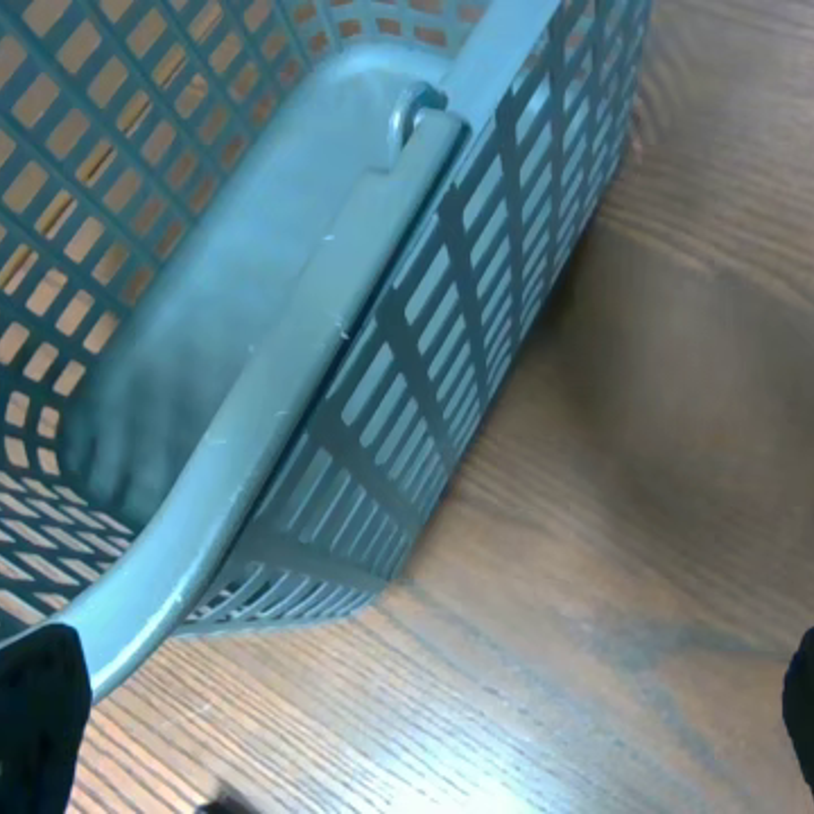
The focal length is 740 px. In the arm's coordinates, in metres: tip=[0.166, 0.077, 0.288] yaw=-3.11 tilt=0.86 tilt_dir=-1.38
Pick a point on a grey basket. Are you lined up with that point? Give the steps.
Grey basket: at (136, 245)
Spot straight below the gripper: (535, 701)
Gap right in the image ≈ -0.225 m
Gap up in the image ≈ 0.254 m
Image right, in the arm's axes = (cos(yaw), sin(yaw)) = (cos(-3.11), sin(-3.11)) = (-1.000, -0.032)
Image up, in the arm's axes = (-sin(yaw), cos(yaw)) = (0.032, -1.000)
Move = gap right × image right + gap up × image up = -0.225 × (-1.000, -0.032) + 0.254 × (0.032, -1.000) = (0.233, -0.247) m
New position = tip + move = (0.166, 0.077) + (0.233, -0.247) = (0.399, -0.170) m
Distance to move = √(0.233² + (-0.247)²) = 0.340 m
Lined up (within 0.02 m)? 0.340 ≥ 0.02, so no
